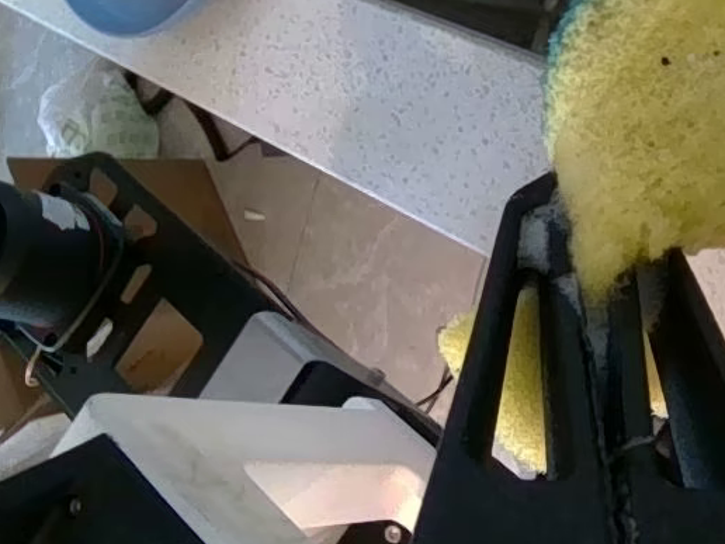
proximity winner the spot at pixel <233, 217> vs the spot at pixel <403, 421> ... the spot at pixel <403, 421>
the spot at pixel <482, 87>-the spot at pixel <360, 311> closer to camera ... the spot at pixel <482, 87>
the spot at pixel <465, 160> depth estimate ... 47.2 cm
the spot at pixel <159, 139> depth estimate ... 202.2 cm
